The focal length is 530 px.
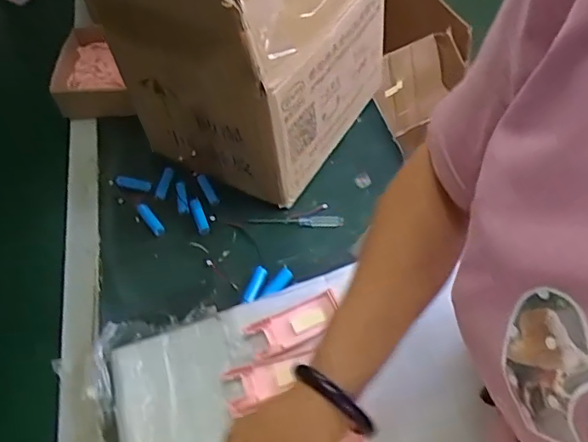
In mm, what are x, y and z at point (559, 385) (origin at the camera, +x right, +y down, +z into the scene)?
(117, 72, 232)

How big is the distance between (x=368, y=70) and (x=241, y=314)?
0.377m

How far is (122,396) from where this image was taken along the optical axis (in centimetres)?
51.8

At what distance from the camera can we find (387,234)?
15.17 inches

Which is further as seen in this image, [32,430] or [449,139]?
[32,430]

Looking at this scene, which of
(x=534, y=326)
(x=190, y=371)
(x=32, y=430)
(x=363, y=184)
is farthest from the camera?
(x=32, y=430)

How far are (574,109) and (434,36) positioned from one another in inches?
41.17

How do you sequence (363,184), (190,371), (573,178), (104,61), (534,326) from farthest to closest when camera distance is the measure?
(104,61) > (363,184) > (190,371) > (534,326) > (573,178)

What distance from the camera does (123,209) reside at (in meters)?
0.676

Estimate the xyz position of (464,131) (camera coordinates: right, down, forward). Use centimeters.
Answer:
(10.9, -5.7, 33.8)

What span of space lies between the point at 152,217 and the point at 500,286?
487mm

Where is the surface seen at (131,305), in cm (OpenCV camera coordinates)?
(-18.2, 9.5, 59.1)

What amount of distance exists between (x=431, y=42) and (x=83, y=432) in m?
1.041

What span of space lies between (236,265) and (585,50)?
470 mm

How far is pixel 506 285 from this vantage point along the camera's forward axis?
0.257 m

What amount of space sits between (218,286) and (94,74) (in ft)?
1.415

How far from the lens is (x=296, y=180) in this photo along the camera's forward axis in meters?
0.642

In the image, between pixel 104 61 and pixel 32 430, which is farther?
pixel 32 430

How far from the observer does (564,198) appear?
0.228 m

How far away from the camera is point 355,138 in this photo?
2.365 feet

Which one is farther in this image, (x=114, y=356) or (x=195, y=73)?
(x=195, y=73)

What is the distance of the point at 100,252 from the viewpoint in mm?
639

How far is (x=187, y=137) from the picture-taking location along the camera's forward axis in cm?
64.6
